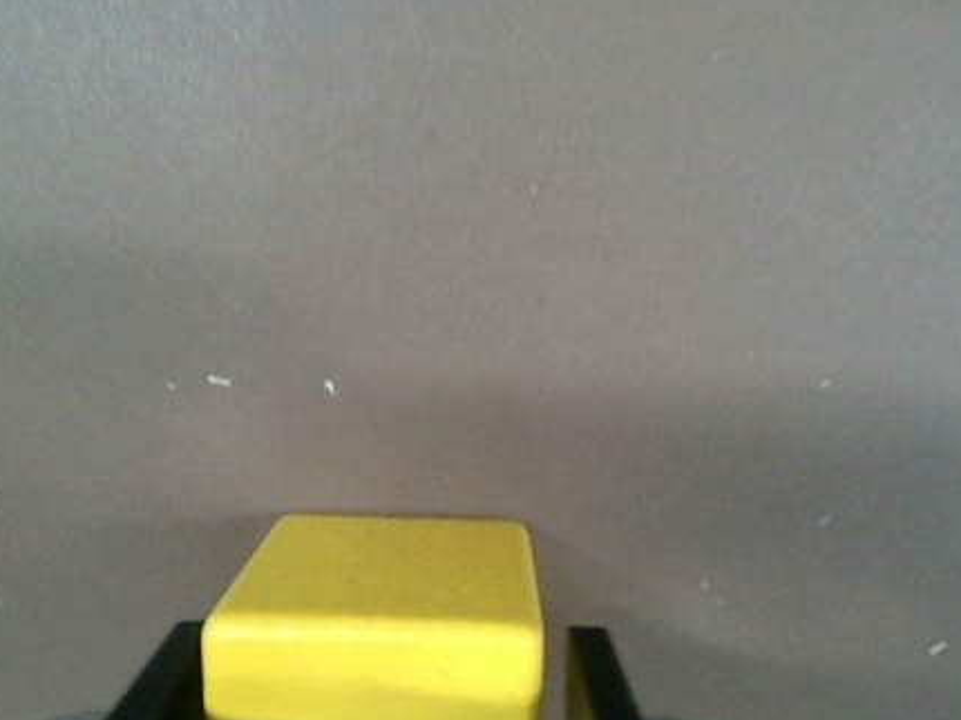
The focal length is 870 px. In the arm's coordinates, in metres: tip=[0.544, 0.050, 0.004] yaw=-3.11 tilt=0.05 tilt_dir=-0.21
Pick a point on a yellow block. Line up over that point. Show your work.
Yellow block: at (376, 674)
Going straight down, the gripper lands at: (397, 669)
Offset right in the picture ≈ 0.001 m
Offset up in the picture ≈ 0.018 m
Picture right, in the arm's axes = (cos(yaw), sin(yaw)) = (cos(-3.11), sin(-3.11)) = (-1.000, -0.032)
Picture up, in the arm's axes = (-sin(yaw), cos(yaw)) = (0.032, -1.000)
Move = offset right * picture right + offset up * picture up = 0.001 * (-1.000, -0.032) + 0.018 * (0.032, -1.000) = (0.000, -0.018) m
Goal = tip + move = (0.544, 0.050) + (0.000, -0.018) = (0.544, 0.032) m
Length of the move = sqrt(0.000^2 + (-0.018)^2) = 0.018 m
Lined up to begin with (within 0.02 m)? 0.018 < 0.02, so yes
